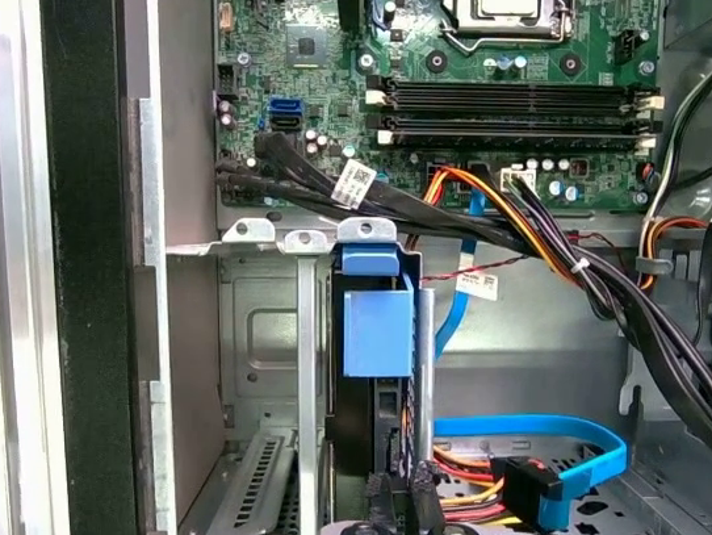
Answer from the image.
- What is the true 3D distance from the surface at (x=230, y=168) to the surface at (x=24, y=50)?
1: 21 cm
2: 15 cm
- 2: 15 cm
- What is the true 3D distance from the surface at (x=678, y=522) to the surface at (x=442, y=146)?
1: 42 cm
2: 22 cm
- 2: 22 cm
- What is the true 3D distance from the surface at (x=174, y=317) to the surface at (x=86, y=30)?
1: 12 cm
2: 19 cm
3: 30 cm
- 1: 12 cm
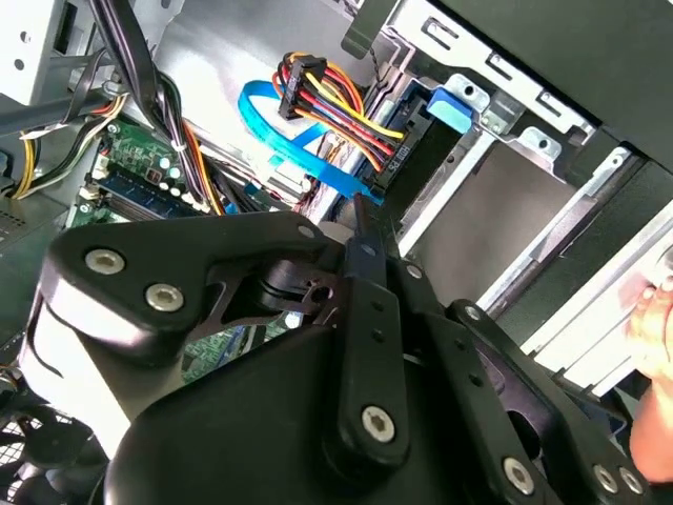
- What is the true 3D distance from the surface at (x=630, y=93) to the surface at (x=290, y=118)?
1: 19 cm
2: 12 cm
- 2: 12 cm
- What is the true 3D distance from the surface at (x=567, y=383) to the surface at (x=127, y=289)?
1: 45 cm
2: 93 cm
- 1: 45 cm
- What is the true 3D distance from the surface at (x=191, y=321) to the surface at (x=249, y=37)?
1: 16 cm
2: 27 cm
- 2: 27 cm
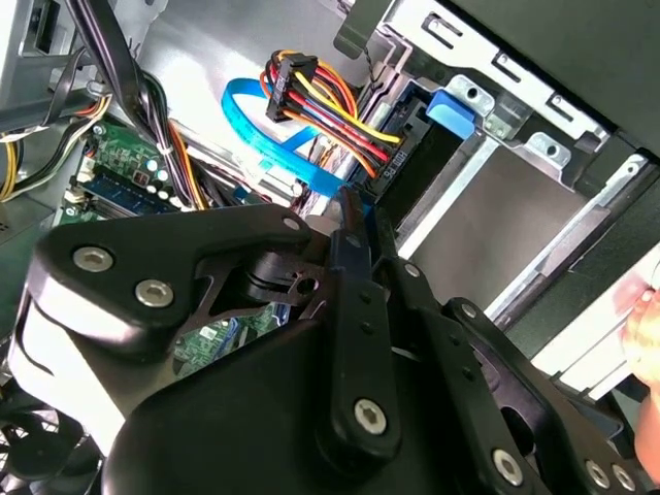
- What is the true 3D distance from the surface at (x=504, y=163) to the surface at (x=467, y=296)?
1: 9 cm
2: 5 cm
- 1: 9 cm
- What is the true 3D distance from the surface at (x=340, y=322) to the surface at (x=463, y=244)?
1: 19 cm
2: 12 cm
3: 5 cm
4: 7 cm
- 1: 19 cm
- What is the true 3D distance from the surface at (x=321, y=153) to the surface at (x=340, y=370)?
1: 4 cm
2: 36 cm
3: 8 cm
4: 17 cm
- 4: 17 cm
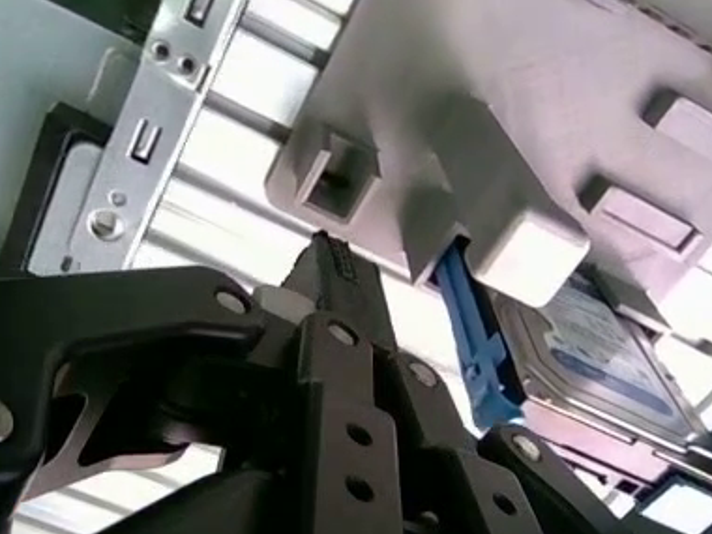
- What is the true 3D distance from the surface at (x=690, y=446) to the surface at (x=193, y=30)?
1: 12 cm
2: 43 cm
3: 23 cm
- 3: 23 cm
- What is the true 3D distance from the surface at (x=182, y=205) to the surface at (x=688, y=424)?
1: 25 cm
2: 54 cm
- 1: 25 cm
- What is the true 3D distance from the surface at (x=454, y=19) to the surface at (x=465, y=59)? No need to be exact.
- 2 cm.
